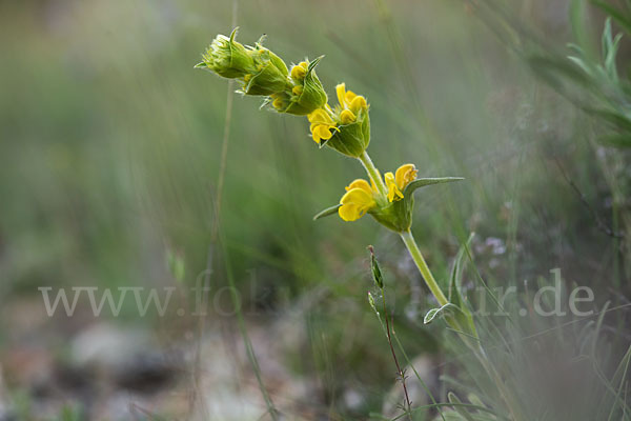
> Edge to edge, how wide is the flower stem seen at x=423, y=266? (in m)
0.005 m
> how big is the yellow flower cluster seen at x=371, y=195 lengthwise
(in m)
0.044 m
> Tell me how wide the flower lip seen at x=357, y=200 is. (in m)
0.015 m
> Work out how long the flower lip seen at x=357, y=200 is. (in m)
0.022 m
